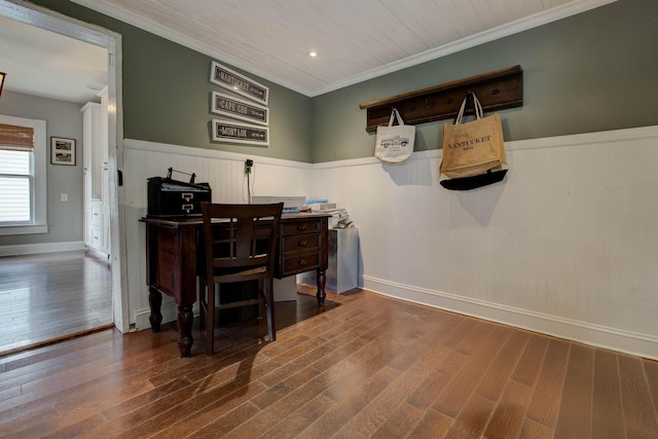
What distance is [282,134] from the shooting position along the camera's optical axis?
127 inches

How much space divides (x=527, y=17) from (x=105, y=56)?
4.10 metres

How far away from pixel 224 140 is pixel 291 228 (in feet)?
3.52

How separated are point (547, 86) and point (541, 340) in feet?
5.72

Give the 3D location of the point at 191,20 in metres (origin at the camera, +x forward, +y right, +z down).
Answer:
(2.15, -0.99, -1.44)

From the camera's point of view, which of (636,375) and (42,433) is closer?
(42,433)

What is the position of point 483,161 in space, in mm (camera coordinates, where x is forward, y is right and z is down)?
(2197, 1138, -424)

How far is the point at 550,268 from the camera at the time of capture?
2.10 m

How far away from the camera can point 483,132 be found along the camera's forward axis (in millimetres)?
2215

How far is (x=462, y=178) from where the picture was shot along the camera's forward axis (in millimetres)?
2383

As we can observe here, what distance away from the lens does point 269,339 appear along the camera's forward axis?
1.98 m

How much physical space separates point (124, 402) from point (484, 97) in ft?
9.61

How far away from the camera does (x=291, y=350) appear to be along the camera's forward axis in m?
1.86

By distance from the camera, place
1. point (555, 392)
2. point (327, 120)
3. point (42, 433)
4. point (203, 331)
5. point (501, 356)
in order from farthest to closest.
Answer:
point (327, 120)
point (203, 331)
point (501, 356)
point (555, 392)
point (42, 433)

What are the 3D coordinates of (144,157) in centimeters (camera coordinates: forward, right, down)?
(219, -135, -45)

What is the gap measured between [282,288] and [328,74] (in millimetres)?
2201

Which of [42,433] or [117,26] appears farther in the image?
[117,26]

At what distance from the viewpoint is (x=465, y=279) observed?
8.09 ft

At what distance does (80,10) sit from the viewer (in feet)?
6.14

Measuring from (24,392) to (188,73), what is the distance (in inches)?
89.0

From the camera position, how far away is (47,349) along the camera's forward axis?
1.85 meters

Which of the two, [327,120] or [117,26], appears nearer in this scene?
[117,26]

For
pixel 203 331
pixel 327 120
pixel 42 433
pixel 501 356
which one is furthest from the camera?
pixel 327 120
